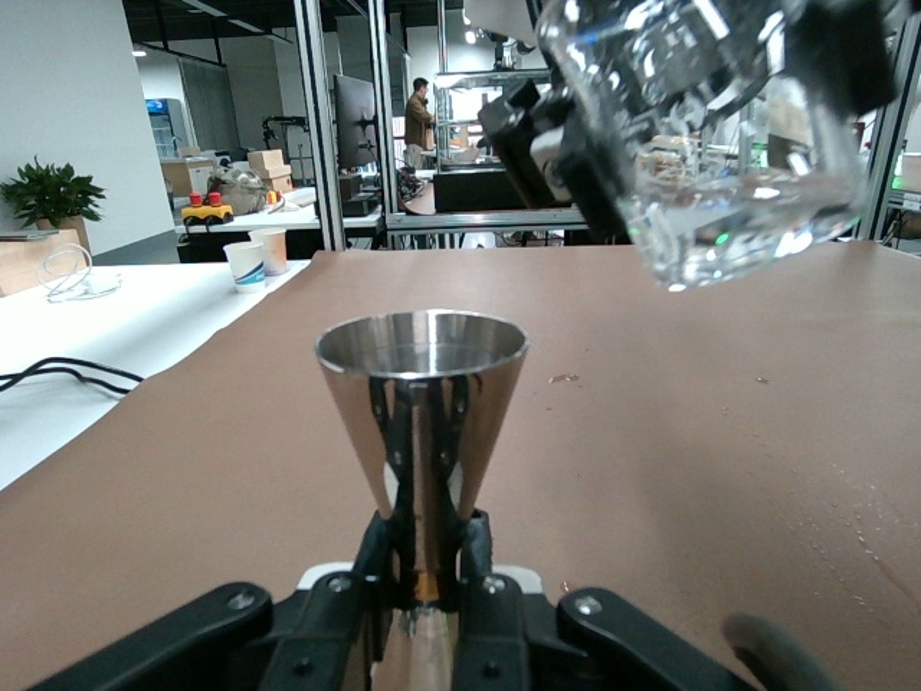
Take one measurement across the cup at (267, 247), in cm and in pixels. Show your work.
Physical size: about 9.0 cm
Opposite edges: (267, 229), (269, 275)
Size in pixels = sqrt((269 - 267)^2 + (275 - 229)^2) = 46 px
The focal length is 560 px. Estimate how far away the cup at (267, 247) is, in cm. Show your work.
Depth = focal length * physical size / size in pixels = 560 * 9.0 / 46 = 109.6 cm
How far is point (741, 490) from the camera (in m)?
0.407
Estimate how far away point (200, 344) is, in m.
0.764
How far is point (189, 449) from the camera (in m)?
0.491
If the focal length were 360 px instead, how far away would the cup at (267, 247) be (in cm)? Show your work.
Depth = focal length * physical size / size in pixels = 360 * 9.0 / 46 = 70.4 cm
